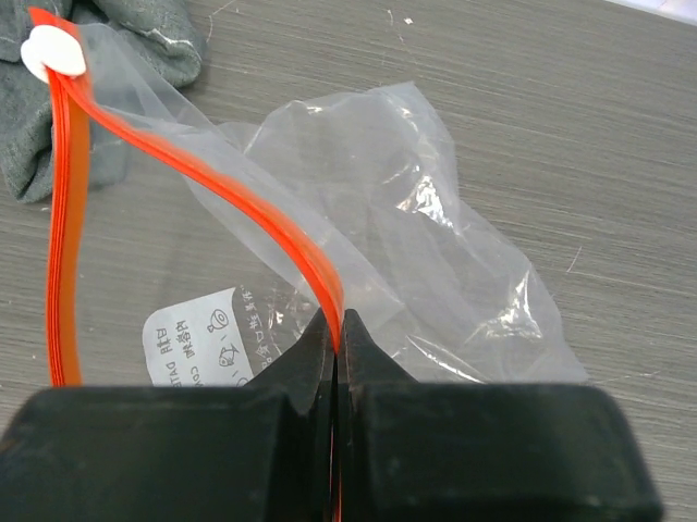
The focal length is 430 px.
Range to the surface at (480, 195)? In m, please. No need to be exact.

0.34m

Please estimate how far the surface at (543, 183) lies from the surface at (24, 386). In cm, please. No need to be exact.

39cm

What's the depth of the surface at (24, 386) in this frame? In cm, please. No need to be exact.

24cm

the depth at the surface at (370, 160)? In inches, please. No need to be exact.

13in

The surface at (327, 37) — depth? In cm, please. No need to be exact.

37cm

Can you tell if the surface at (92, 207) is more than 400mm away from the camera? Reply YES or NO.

NO

